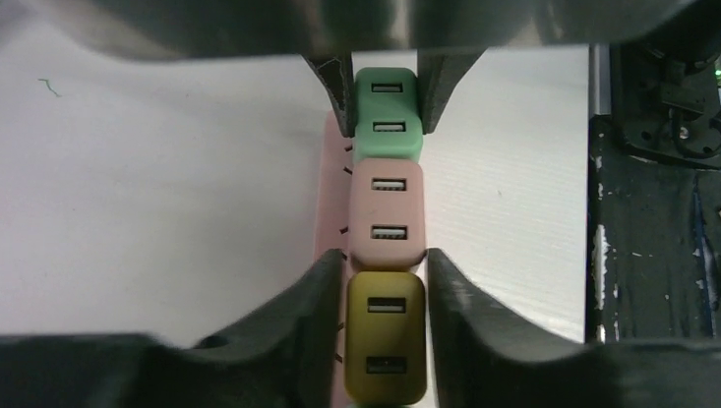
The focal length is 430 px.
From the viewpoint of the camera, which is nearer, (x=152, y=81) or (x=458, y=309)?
(x=458, y=309)

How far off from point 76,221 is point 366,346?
0.567 ft

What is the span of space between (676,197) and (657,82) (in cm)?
8.0

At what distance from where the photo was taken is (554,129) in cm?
25.3

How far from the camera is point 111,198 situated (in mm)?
219

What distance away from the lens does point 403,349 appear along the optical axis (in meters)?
0.114

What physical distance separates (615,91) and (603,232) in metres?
0.098

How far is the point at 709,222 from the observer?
231mm

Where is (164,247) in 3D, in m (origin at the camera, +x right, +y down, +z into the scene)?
(-0.094, 0.021, 0.212)

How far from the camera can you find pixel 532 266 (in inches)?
8.66

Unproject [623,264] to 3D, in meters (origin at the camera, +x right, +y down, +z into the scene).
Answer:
(0.143, 0.033, 0.222)

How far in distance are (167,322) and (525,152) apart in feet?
0.686

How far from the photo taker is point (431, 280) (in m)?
0.110

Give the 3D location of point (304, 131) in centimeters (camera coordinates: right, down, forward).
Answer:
(-3.1, -4.1, 24.1)

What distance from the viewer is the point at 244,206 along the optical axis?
22.2cm

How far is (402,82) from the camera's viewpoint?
0.166 m

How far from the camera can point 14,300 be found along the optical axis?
19.9 centimetres

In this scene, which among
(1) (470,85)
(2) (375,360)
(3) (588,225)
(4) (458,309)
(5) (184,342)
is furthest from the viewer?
(1) (470,85)

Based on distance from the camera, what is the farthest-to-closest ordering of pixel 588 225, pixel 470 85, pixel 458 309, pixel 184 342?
pixel 470 85 → pixel 588 225 → pixel 184 342 → pixel 458 309

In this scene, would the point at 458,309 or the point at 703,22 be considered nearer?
the point at 458,309

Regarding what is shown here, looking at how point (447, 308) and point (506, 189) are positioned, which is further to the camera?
point (506, 189)

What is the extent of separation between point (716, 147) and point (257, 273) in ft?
0.917

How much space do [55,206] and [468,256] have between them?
8.14 inches
